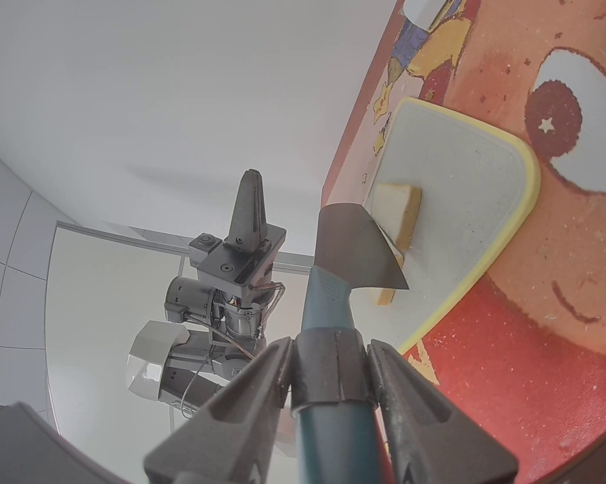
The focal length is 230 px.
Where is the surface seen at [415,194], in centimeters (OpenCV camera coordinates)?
(8.5, -3.7, 15.6)

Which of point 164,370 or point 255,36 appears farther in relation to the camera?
point 255,36

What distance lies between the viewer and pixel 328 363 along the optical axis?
73 mm

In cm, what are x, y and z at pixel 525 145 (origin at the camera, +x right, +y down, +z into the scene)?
(9.8, -4.3, 6.5)

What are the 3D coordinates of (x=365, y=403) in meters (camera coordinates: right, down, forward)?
(0.018, 0.052, 0.061)

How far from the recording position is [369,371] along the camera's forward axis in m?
0.073

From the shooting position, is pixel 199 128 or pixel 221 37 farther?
pixel 199 128

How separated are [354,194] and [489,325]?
298 millimetres

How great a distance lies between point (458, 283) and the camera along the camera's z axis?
0.107m

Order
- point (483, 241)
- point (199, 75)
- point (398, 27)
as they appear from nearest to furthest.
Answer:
1. point (483, 241)
2. point (398, 27)
3. point (199, 75)

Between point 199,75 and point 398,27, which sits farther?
point 199,75

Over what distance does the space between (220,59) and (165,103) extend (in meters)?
0.227

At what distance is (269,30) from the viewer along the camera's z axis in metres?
0.316

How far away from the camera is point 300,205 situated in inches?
36.93

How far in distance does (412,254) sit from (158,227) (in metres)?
1.655

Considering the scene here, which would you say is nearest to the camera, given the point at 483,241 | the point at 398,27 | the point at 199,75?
the point at 483,241

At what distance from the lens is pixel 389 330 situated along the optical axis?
180 millimetres

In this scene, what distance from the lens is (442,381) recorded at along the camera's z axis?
10.8 centimetres

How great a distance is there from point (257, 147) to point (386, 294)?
0.598 m

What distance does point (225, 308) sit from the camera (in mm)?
262

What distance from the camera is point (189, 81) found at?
0.436 m

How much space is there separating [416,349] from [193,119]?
27.59 inches

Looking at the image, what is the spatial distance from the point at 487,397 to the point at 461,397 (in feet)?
0.061
